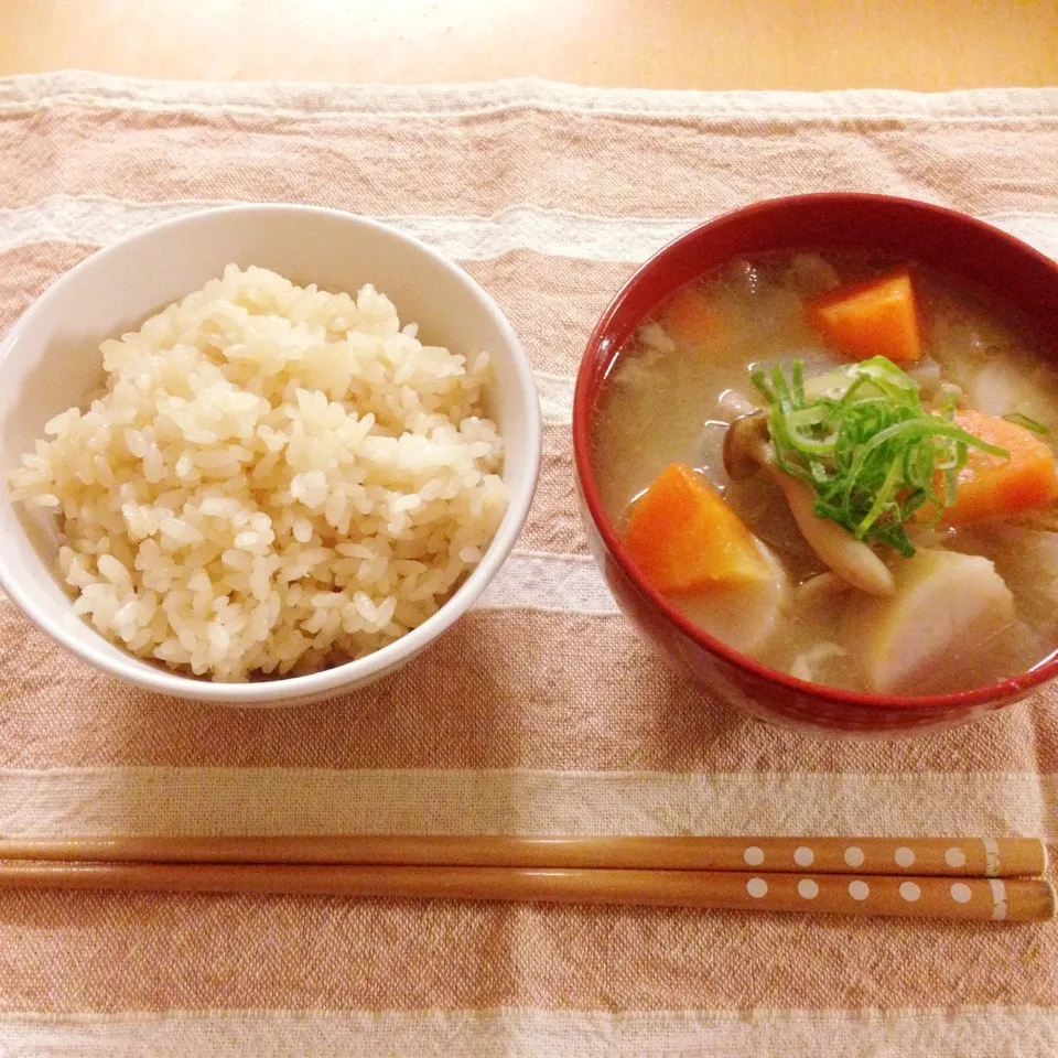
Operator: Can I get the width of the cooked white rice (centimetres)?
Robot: 10.6 centimeters
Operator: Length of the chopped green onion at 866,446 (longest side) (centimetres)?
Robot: 4.9 centimeters
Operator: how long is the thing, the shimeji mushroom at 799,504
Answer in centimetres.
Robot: 4.8 centimeters
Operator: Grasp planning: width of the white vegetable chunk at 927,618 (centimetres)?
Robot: 3.3 centimeters
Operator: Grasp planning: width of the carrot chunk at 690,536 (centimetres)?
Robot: 3.0 centimeters
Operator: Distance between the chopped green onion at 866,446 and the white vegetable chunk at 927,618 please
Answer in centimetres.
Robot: 3.7 centimeters
